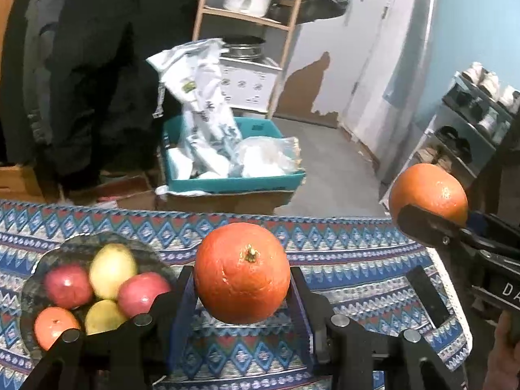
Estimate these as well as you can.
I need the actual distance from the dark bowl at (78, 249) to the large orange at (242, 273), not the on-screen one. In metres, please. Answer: 0.323
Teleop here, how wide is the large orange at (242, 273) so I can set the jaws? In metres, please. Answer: 0.040
